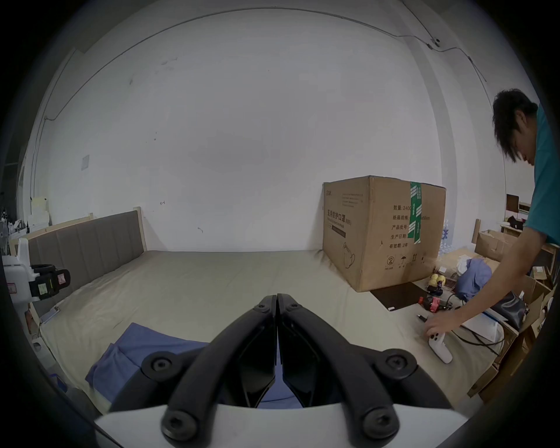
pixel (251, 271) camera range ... 27.7 inches
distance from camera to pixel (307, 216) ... 34.4 inches
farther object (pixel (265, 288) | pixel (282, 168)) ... Pixel (282, 168)
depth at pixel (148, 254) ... 33.4 inches
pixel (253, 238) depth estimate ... 34.9 inches
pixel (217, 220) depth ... 33.8 inches
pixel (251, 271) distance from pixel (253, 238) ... 8.9 inches
